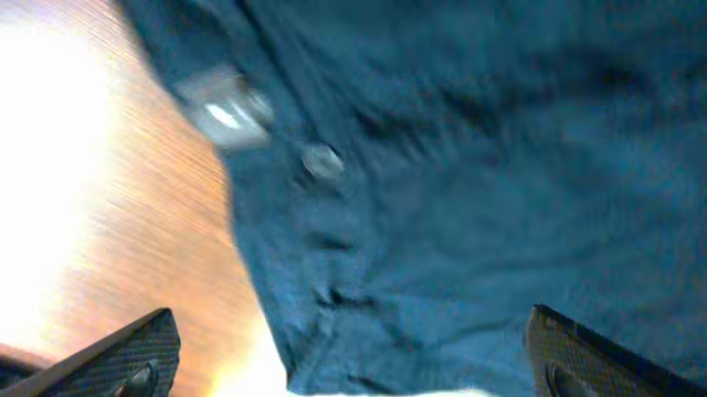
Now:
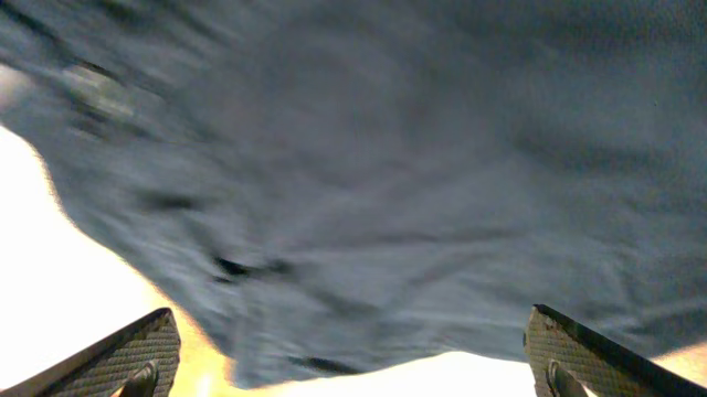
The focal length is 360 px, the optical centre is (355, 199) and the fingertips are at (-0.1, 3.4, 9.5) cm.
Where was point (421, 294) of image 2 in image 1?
[463, 341]
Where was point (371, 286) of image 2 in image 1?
[429, 327]
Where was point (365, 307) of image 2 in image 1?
[417, 343]
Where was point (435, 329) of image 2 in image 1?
[462, 368]
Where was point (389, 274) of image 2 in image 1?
[446, 320]
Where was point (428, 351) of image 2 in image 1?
[449, 385]
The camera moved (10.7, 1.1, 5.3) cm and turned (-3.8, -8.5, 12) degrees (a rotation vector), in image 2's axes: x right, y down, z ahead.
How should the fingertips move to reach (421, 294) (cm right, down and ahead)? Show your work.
In image 1: (463, 341)
Lens distortion: small
With the camera's turn undone = (463, 341) rotated by (3.8, 8.5, -12) degrees = (547, 290)
Shift in x = 547 − 421 = 126 px
Pixels from centre = 547 − 355 = 192 px
Depth = (focal length × move right − pixels from centre × move ahead) / shift = (360 × 10.7 − 192 × 5.3) / 126 = (3852 − 1017.6) / 126 = 2834.4 / 126 = 22.5 cm
Right of the camera = (x − centre x) × depth / focal length = (421 − 355) × 22.5 / 360 = 4.1 cm
Down from the camera = (y − centre y) × depth / focal length = (294 − 199) × 22.5 / 360 = 5.9 cm
Offset = (right, down, depth) − fingertips = (4.1, 5.9, 22.5) − (-0.1, 3.4, 9.5) = (4.2, 2.5, 13.0) cm
Between the fingers? no
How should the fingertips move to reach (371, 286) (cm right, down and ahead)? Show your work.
In image 1: (429, 327)
Lens distortion: small
With the camera's turn undone = (429, 327) rotated by (3.8, 8.5, -12) degrees = (508, 282)
Shift in x = 508 − 371 = 137 px
Pixels from centre = 508 − 355 = 153 px
Depth = (focal length × move right − pixels from centre × move ahead) / shift = (360 × 10.7 − 153 × 5.3) / 137 = (3852 − 810.9) / 137 = 3041.1 / 137 = 22.2 cm
Right of the camera = (x − centre x) × depth / focal length = (371 − 355) × 22.2 / 360 = 1.0 cm
Down from the camera = (y − centre y) × depth / focal length = (286 − 199) × 22.2 / 360 = 5.4 cm
Offset = (right, down, depth) − fingertips = (1.0, 5.4, 22.2) − (-0.1, 3.4, 9.5) = (1.1, 2.0, 12.7) cm
Between the fingers? no
